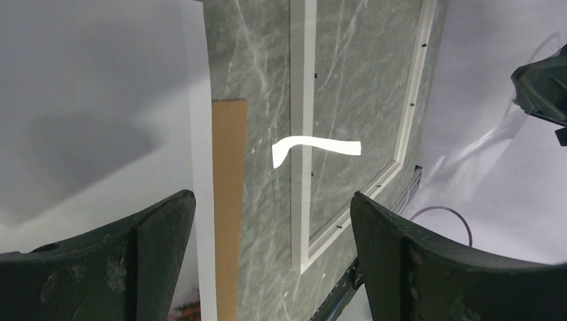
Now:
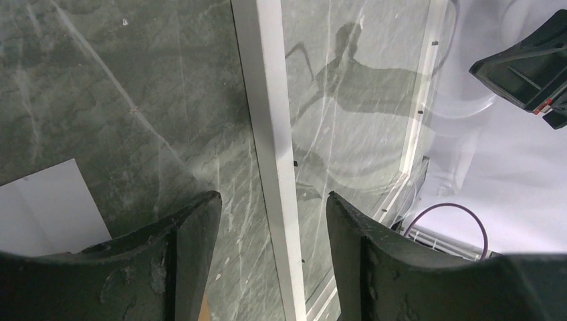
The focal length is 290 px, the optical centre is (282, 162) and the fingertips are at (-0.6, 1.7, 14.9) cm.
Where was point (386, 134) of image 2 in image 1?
[382, 112]
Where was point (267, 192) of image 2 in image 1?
[293, 103]
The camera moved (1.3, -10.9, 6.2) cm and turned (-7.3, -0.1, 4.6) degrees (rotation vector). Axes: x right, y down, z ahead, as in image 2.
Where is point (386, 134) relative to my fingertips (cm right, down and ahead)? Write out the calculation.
Same point in image 1: (382, 112)
Lens distortion: small
Without the rotation = (382, 112) rotated by (7.3, 0.1, -4.6) degrees = (380, 65)
Parallax in y = 65 − 134 = -69 px
Pixels from centre = 65 − 162 = -97 px
Depth = (focal length × move down − pixels from centre × move ahead) / parallax = (290 × (-10.9) − (-97) × 6.2) / (-69) = (-3161 − (-601.4)) / (-69) = -2559.6 / (-69) = 37.1 cm
Right of the camera = (x − centre x) × depth / focal length = (386 − 282) × 37.1 / 290 = 13.3 cm
Down from the camera = (y − centre y) × depth / focal length = (134 − 162) × 37.1 / 290 = -3.6 cm
Offset = (right, down, depth) − fingertips = (13.3, -3.6, 37.1) − (-0.6, 1.7, 14.9) = (13.9, -5.3, 22.2) cm
Would closing now pinch that exact spot? no
